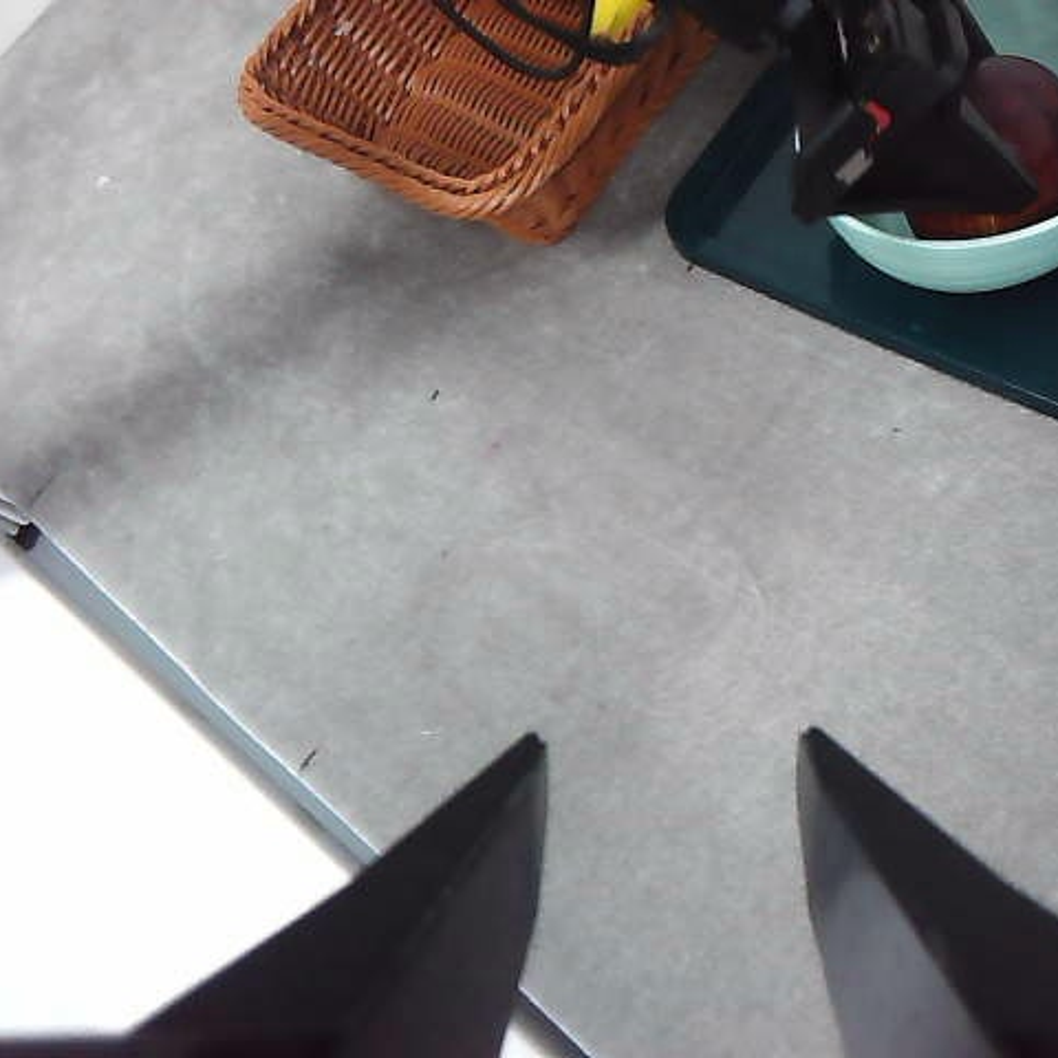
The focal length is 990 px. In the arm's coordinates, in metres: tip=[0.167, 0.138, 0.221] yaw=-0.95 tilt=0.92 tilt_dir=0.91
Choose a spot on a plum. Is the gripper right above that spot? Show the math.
Plum: pixel (1017, 122)
Going straight down, the gripper lands at: (901, 939)
Gap right in the image ~ 0.069 m
Gap up in the image ~ 0.232 m
Image right, in the arm's axes = (cos(yaw), sin(yaw)) = (cos(-0.95), sin(-0.95)) = (0.582, -0.813)
Image up, in the arm's axes = (-sin(yaw), cos(yaw)) = (0.813, 0.582)
Move = gap right * image right + gap up * image up = 0.069 * (0.582, -0.813) + 0.232 * (0.813, 0.582) = (0.229, 0.079) m
Target = tip + move = (0.167, 0.138) + (0.229, 0.079) = (0.396, 0.217) m
Length of the move = sqrt(0.229**2 + 0.079**2) = 0.242 m
Lined up (within 0.02 m)? 0.242 >= 0.02, so no
